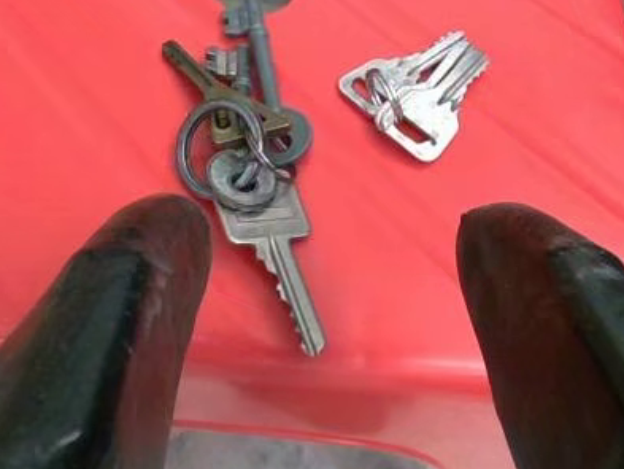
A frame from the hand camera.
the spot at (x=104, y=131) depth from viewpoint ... 0.172 m
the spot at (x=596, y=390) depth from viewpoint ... 0.062 m
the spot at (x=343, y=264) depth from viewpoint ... 0.160 m
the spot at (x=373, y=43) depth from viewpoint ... 0.190 m
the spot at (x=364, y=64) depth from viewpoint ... 0.184 m
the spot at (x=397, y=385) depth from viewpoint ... 0.162 m
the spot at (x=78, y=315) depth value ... 0.064 m
